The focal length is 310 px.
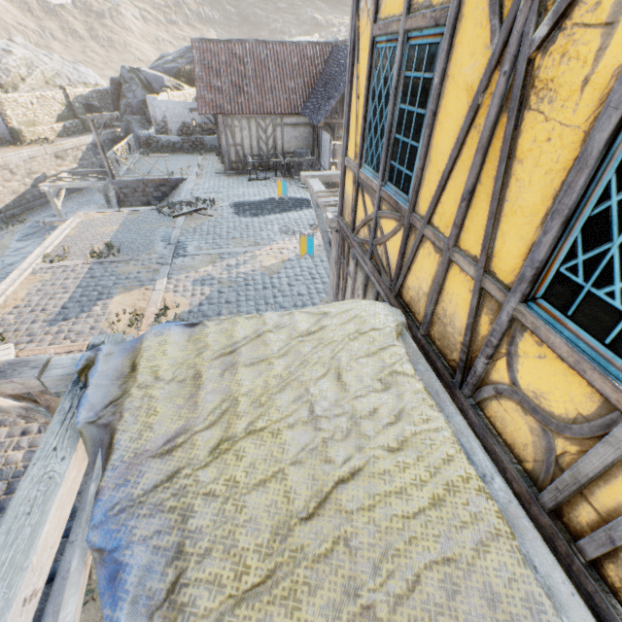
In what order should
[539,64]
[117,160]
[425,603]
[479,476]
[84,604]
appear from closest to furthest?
[425,603] < [539,64] < [479,476] < [84,604] < [117,160]

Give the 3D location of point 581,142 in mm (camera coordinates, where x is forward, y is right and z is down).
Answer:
(1441, 1254, -782)

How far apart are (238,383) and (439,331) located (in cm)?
179

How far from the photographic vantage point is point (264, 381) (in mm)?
2510

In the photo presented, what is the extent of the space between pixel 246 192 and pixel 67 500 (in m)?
15.4

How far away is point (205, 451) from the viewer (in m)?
2.05

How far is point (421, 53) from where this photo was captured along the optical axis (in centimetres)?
257

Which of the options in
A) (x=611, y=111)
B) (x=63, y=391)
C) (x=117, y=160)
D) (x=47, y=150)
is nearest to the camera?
(x=611, y=111)

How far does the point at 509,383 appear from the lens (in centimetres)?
204

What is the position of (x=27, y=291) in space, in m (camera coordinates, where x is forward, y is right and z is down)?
(8.75, -7.97, -0.56)

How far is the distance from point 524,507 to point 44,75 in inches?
1806

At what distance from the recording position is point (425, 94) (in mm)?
2582

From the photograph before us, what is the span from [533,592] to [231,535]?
153 centimetres

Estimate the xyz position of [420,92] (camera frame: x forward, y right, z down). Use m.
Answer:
(2.65, 0.93, -1.86)

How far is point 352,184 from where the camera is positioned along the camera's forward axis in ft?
15.0

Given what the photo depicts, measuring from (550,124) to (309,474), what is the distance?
235 centimetres

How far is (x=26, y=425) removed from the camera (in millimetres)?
5559

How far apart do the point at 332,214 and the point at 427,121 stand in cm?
329

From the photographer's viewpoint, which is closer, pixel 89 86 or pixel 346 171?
pixel 346 171

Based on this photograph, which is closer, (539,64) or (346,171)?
(539,64)

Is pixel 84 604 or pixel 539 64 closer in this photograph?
pixel 539 64

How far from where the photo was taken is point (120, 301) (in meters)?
8.42

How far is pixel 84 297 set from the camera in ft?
28.0
